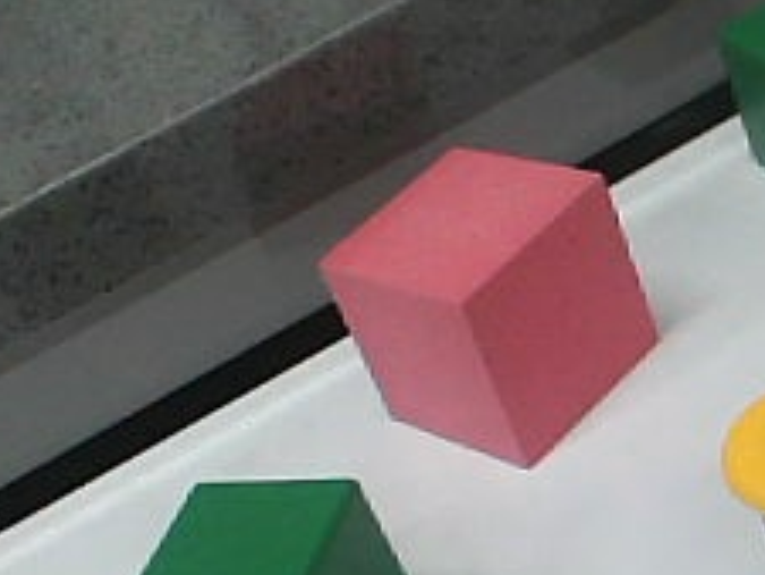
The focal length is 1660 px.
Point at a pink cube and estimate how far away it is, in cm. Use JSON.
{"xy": [491, 294], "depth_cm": 43.5}
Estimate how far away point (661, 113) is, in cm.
55.4
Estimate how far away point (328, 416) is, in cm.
51.4
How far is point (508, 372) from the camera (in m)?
0.445
